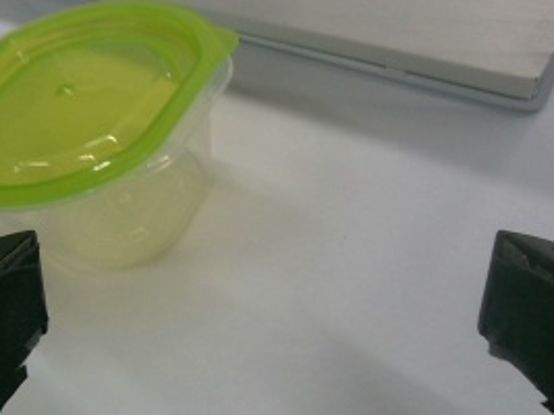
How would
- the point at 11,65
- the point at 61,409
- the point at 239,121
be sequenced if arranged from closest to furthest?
the point at 61,409
the point at 11,65
the point at 239,121

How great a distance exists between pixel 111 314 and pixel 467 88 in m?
0.172

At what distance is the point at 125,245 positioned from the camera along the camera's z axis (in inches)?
6.98

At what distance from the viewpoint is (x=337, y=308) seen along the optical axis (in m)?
0.152

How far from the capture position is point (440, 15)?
22.2 centimetres

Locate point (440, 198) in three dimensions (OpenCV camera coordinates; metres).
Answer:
(0.060, -0.003, 0.175)

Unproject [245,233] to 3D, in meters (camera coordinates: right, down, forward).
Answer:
(-0.012, 0.010, 0.175)

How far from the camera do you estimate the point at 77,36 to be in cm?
17.9

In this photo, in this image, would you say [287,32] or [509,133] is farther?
[287,32]

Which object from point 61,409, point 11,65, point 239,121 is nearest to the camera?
point 61,409

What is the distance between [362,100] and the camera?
21.3 centimetres

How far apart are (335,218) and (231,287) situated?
4.7 centimetres

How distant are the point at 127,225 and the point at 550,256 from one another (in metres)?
0.149

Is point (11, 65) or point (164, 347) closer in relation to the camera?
point (164, 347)

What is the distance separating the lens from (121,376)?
0.473ft

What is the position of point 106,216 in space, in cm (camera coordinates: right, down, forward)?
(-7.3, 0.4, 18.6)

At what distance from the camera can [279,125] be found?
210 mm

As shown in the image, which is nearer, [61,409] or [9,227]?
[61,409]

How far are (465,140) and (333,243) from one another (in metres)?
0.072

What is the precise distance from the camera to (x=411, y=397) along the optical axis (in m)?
0.133

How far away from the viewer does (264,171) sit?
19.4 cm

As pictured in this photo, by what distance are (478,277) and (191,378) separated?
9.8cm

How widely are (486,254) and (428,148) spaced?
0.052m
